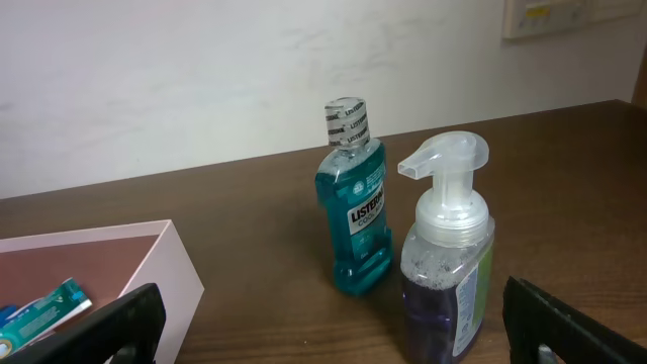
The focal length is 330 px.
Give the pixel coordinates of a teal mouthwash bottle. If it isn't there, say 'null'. column 354, row 203
